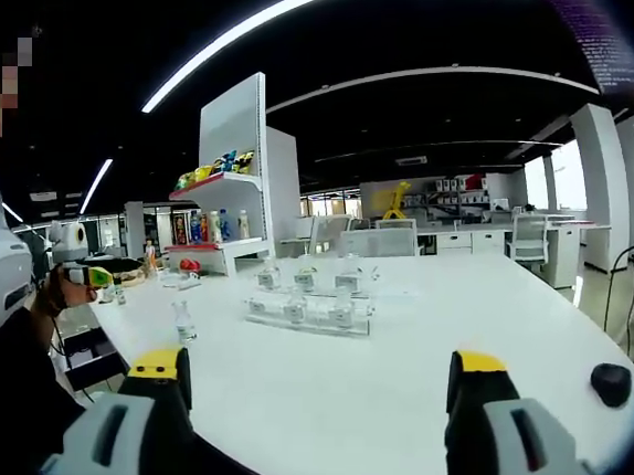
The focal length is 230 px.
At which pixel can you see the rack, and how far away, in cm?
(310, 307), 50.5 cm

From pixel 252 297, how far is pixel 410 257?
2.926 ft

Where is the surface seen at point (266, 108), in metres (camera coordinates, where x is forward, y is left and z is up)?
(3.120, 0.770, 1.971)

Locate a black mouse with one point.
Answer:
(612, 384)

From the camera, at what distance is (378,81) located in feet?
8.38

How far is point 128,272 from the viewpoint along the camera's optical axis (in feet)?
3.33

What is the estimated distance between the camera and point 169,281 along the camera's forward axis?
3.400 feet

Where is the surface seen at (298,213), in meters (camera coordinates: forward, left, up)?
(3.887, 0.304, 0.399)

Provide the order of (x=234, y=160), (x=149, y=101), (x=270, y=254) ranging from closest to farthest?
(x=234, y=160), (x=270, y=254), (x=149, y=101)

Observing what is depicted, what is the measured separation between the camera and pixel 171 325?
52.5 centimetres

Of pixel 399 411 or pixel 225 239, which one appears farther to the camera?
pixel 225 239

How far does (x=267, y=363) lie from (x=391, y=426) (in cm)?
24.4

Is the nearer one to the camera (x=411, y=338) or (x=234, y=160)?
(x=411, y=338)

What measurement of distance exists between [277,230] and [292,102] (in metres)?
1.91

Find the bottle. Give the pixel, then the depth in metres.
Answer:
[185,325], 0.440 metres

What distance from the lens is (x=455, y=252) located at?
2.15 m

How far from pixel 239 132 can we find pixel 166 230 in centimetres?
623.9

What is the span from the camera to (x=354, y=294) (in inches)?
18.90

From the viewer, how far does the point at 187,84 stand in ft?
7.00

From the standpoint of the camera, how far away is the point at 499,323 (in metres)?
0.36
